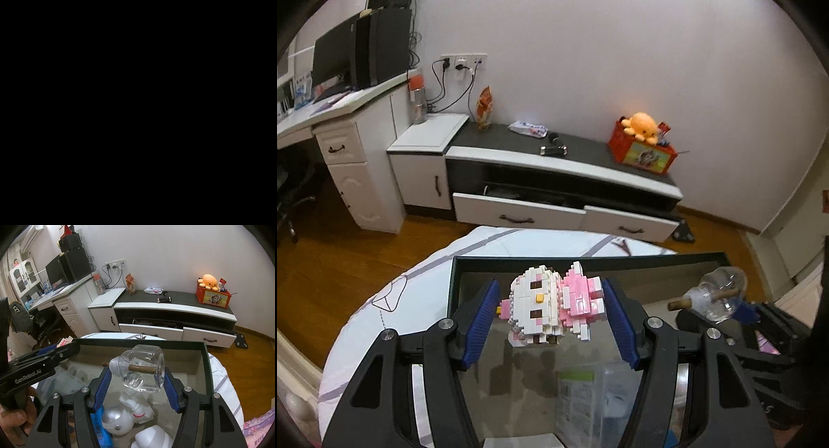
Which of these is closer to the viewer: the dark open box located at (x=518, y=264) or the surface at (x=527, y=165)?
The dark open box located at (x=518, y=264).

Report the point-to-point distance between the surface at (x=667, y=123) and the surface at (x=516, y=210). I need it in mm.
1004 millimeters.

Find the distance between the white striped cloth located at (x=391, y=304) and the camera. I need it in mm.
135 millimeters.

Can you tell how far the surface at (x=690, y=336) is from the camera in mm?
64 millimeters.

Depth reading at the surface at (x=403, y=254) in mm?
862 millimeters.

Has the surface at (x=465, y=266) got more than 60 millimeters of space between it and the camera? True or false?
True.

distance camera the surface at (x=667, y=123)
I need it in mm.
1006 millimeters.

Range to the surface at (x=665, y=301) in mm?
190 millimeters.

